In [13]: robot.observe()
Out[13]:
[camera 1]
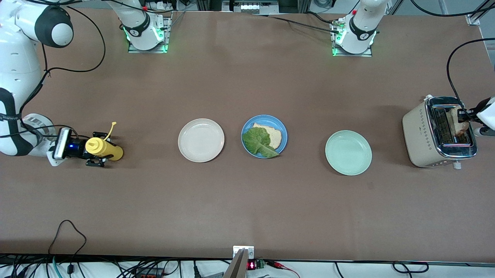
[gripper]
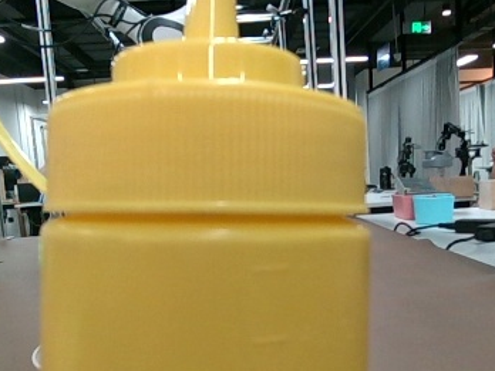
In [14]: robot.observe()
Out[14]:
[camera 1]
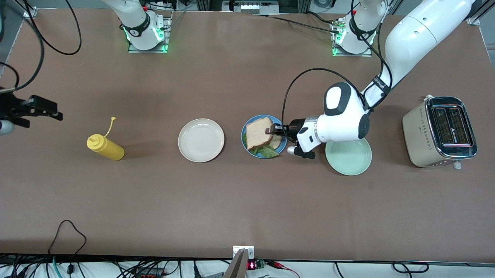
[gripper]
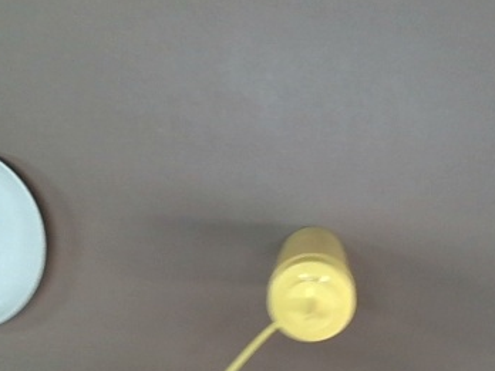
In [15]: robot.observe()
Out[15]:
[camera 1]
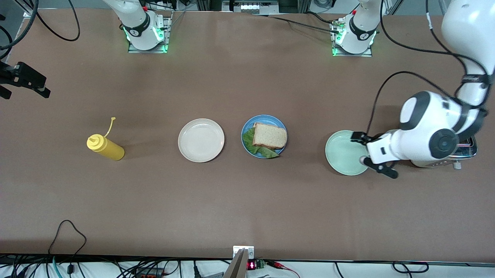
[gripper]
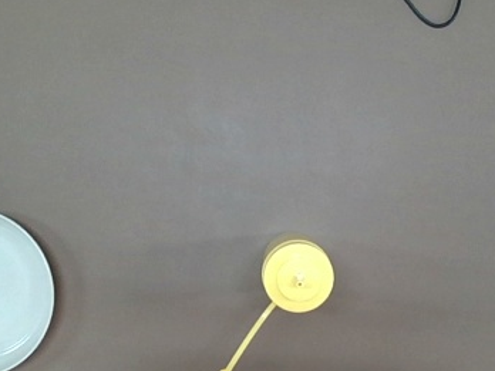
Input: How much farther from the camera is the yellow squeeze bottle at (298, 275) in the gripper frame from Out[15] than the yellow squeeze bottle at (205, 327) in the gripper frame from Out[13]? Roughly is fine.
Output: 15 inches
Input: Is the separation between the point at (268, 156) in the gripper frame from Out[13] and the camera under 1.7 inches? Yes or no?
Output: no
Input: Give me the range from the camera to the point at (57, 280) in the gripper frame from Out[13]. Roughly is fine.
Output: about 3 inches
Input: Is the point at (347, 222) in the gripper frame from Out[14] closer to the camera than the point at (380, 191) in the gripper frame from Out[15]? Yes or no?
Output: yes
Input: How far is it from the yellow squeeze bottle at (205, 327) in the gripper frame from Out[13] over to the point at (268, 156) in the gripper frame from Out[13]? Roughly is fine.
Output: about 1 inch
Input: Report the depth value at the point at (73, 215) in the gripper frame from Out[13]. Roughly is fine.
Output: about 4 inches
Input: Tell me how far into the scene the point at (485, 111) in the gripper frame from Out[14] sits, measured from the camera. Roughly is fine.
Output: about 21 inches
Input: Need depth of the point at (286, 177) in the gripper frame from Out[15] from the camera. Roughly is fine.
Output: about 25 inches
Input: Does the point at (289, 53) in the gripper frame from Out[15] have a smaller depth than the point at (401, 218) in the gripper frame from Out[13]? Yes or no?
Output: yes
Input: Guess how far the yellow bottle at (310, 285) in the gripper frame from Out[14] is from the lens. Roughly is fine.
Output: about 15 inches
